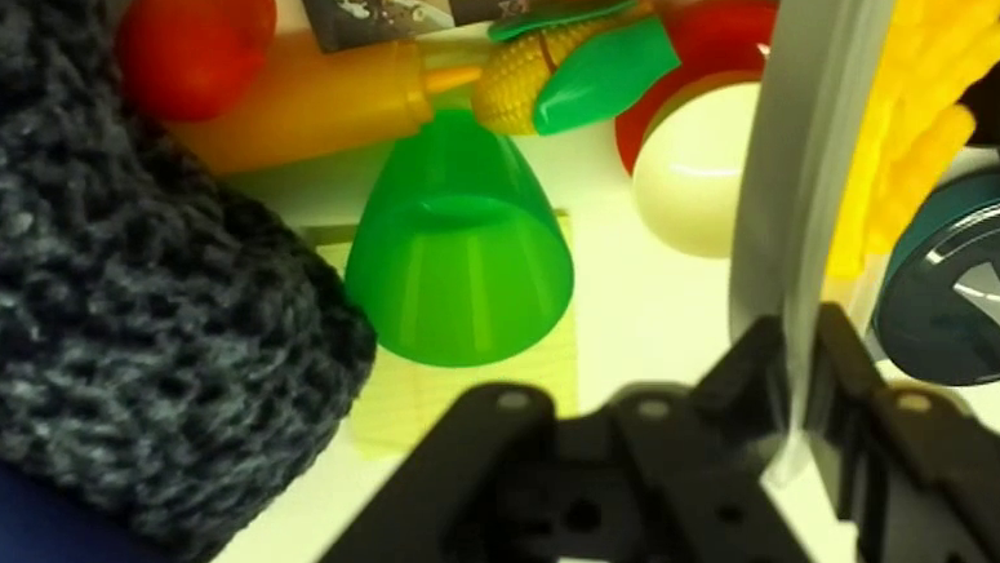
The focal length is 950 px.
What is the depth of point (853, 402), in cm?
13.3
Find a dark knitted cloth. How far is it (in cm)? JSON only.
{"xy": [93, 304], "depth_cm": 21.5}
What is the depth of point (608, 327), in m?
0.462
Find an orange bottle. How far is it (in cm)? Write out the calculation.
Location: (328, 103)
Edge pixels: (307, 32), (335, 151)
Apparent size = sqrt((335 - 307)**2 + (151 - 32)**2) = 122 px
Actual size ~ 4.6 cm
Distance = focal length * actual size / apparent size = 950 * 4.6 / 122 = 35.8 cm
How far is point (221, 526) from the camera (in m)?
0.296
